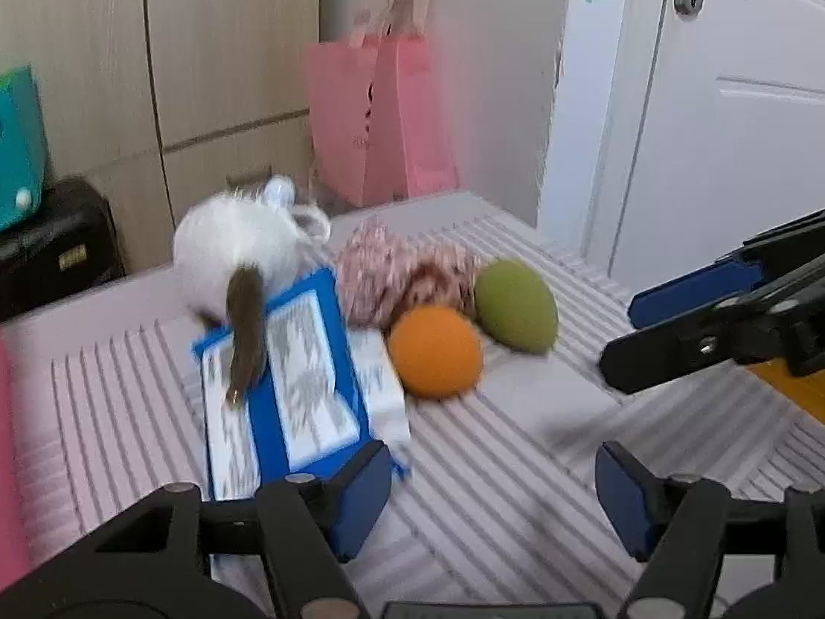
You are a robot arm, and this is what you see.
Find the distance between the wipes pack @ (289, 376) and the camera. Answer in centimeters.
21.7
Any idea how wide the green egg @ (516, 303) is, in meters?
0.045
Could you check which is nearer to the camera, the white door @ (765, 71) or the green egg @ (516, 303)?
green egg
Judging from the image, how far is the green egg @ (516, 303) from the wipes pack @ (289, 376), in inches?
4.9
